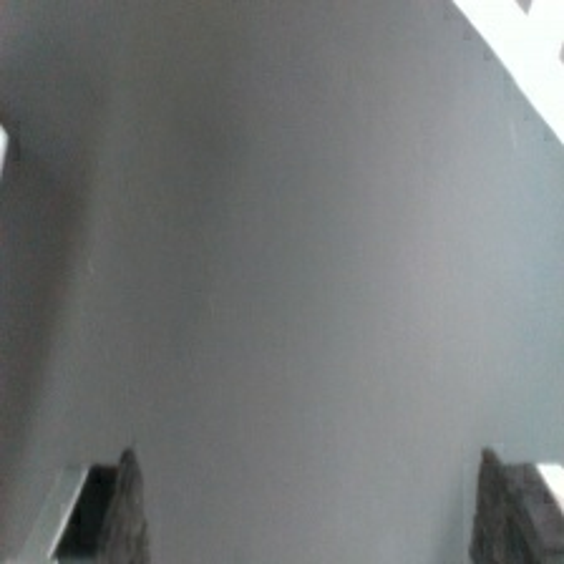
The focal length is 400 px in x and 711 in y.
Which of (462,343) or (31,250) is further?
(462,343)

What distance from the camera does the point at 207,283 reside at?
0.165 m

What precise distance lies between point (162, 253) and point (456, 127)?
0.125 metres

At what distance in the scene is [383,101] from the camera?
16.2 centimetres

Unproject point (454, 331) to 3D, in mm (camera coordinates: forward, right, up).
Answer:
(177, 75, -13)

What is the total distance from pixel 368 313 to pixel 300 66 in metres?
0.065

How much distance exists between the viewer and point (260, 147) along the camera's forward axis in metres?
0.160

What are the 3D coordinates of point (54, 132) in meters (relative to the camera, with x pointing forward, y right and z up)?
(0.151, -0.088, 0.031)

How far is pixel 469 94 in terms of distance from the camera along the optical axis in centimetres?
16.5

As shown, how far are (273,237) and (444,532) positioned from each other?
0.114 metres

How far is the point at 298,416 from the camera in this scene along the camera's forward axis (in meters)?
0.176

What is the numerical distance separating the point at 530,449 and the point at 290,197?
13.2cm

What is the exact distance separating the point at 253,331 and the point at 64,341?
0.076 meters

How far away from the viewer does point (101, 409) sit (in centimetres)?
16.7

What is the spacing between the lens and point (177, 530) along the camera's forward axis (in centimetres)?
17.7

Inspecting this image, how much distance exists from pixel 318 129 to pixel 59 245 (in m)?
0.106

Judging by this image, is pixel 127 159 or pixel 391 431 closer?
pixel 127 159

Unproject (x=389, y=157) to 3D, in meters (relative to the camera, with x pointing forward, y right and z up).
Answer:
(0.165, 0.043, 0.028)

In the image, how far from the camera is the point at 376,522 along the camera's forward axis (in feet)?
0.609

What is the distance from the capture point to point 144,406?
16.9 centimetres
